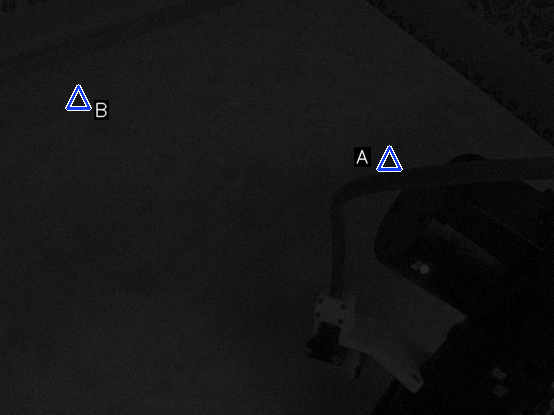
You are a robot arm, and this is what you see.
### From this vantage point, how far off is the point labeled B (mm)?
566 mm.

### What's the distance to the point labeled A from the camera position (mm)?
618 mm.

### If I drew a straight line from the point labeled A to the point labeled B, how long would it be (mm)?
316 mm.

